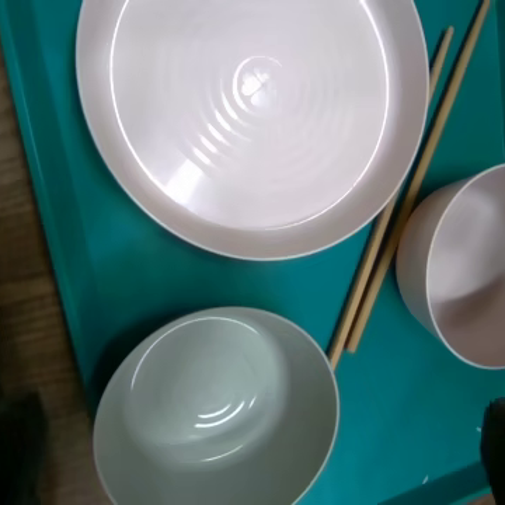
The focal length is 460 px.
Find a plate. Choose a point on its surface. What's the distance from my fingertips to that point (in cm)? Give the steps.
Where the fingertips would meet: pixel (263, 415), depth: about 9.5 cm
Plate: pixel (254, 98), depth: about 24.8 cm
Forward = object depth - fingertip depth = 24.8 - 9.5 = 15.3 cm
Right of the fingertips: about -0.6 cm
Down from the fingertips: about -11.8 cm
Distance = sqrt(forward^2 + right^2 + down^2) = sqrt(15.3^2 + (-0.6)^2 + (-11.8)^2) = 19.3 cm
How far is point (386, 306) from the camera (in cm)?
29.5
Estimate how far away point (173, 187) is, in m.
0.24
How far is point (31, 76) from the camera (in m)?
0.21
